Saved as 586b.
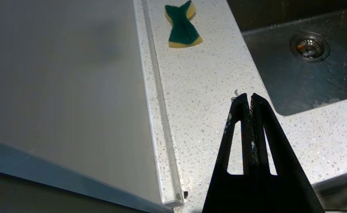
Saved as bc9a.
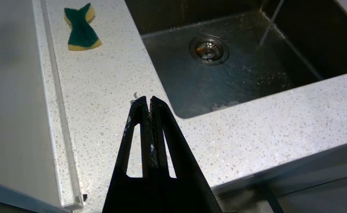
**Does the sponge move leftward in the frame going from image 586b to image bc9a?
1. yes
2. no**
1.

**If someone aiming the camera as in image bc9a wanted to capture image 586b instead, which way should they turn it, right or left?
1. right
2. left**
2.

